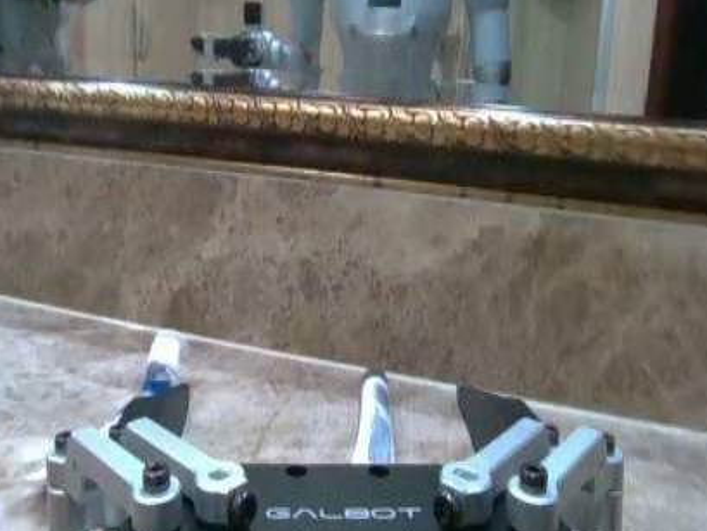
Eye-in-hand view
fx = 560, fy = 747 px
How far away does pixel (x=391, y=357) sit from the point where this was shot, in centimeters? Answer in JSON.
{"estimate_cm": 50.8}
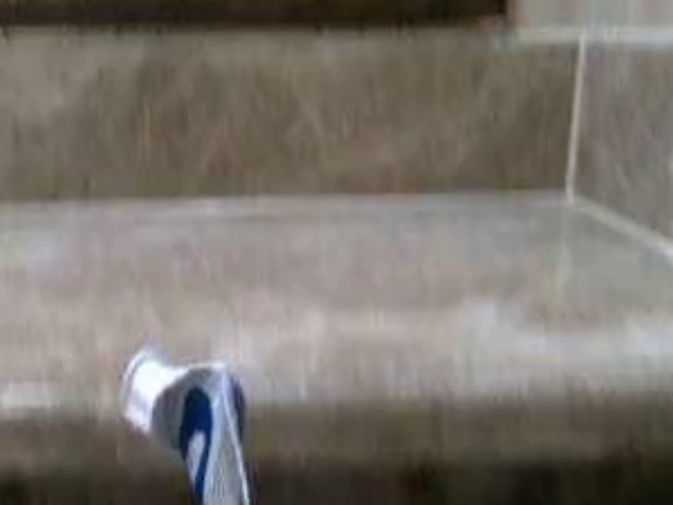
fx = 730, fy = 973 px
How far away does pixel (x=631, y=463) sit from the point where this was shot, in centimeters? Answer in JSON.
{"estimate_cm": 44.0}
